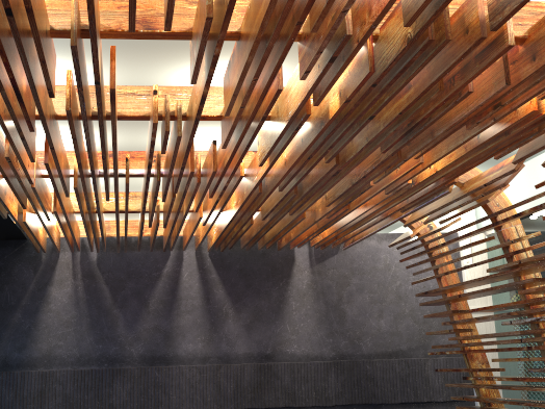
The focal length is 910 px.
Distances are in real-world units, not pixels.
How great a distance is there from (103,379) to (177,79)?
15.0 feet

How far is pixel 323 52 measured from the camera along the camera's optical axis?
3.84 metres

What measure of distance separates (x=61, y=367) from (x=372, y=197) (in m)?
4.26

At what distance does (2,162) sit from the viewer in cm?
556

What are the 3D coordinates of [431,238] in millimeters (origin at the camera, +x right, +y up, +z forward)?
(1490, -308, 8752)

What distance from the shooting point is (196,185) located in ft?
20.9

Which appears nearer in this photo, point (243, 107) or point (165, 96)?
point (243, 107)

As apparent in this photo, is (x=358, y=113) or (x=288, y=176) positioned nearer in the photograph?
(x=358, y=113)

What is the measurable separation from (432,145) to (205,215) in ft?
9.66

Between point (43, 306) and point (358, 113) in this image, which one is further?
point (43, 306)

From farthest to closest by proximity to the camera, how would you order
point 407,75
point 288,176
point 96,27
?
1. point 288,176
2. point 407,75
3. point 96,27

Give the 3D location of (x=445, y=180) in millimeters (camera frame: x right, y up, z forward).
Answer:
(1234, 178, 6582)

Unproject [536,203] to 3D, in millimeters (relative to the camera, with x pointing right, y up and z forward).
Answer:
(2548, 24, 8981)

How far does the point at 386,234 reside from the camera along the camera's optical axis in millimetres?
10417

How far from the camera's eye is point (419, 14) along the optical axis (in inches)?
129

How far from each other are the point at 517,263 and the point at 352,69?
2982 mm

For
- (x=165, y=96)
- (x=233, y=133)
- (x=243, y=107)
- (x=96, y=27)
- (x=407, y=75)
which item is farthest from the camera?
(x=233, y=133)

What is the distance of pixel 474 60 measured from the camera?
4.00 meters

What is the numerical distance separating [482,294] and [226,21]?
4862 millimetres

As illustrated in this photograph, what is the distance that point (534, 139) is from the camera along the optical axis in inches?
223

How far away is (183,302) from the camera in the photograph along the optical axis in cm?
993

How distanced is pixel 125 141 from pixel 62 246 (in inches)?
101

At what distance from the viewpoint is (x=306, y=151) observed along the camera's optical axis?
535cm
